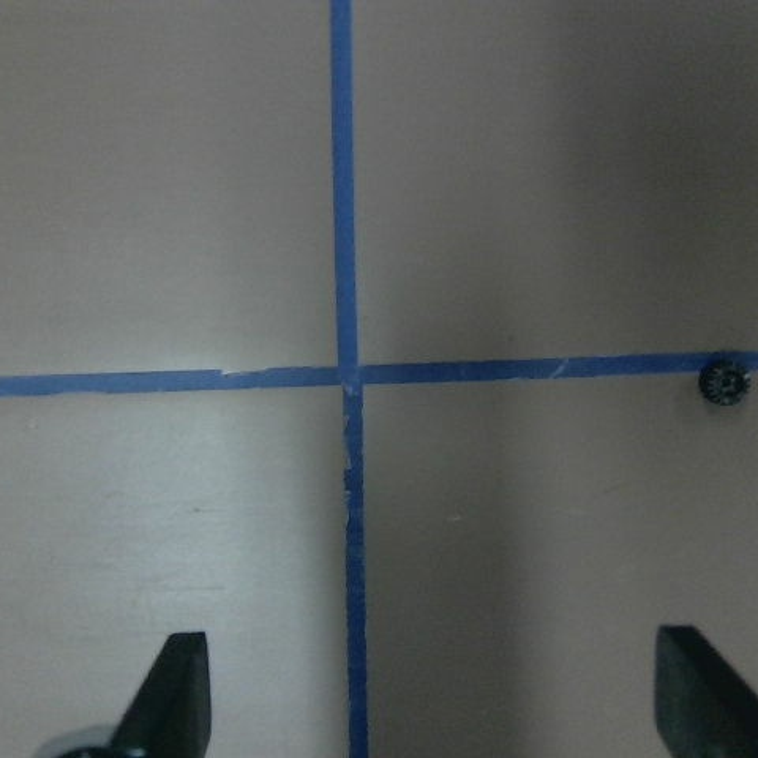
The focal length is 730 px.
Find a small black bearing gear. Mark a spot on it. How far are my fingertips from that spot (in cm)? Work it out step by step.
Where the fingertips would meet: at (427, 644), depth ≈ 16.0 cm
Small black bearing gear: at (725, 379), depth ≈ 35.9 cm
Forward = object depth - fingertip depth = 35.9 - 16.0 = 19.9 cm
Right of the fingertips ≈ 16.2 cm
Down from the fingertips ≈ -5.9 cm
Distance = √(forward² + right² + down²) = √(19.9² + 16.2² + (-5.9)²) = 26.3 cm
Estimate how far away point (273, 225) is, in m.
0.35
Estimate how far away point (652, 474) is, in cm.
37.0
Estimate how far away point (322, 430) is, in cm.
36.3
